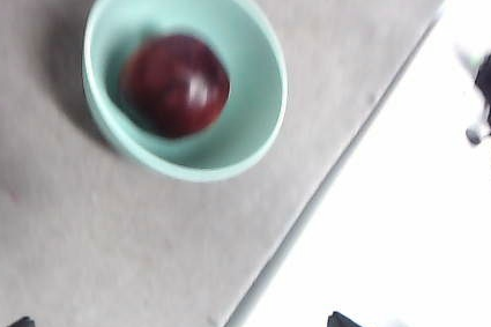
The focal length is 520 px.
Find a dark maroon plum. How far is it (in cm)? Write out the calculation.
Pixel: (176, 83)
Opposite edges: (140, 47), (214, 120)
Size in the image = √((214 − 140)² + (120 − 47)²) = 104 px
Physical size ≈ 5.7 cm
Depth = focal length × physical size ÷ size in the image = 520 × 5.7 ÷ 104 = 28.5 cm
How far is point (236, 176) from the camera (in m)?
0.351
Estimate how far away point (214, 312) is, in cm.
32.9
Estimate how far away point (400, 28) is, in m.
0.438
